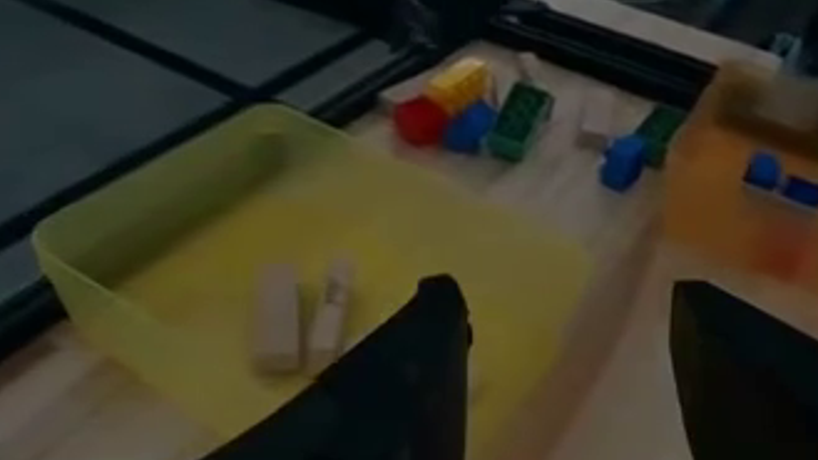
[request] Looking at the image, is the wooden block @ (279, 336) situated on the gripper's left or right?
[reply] left
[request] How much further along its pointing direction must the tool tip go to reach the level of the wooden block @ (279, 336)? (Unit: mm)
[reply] 284
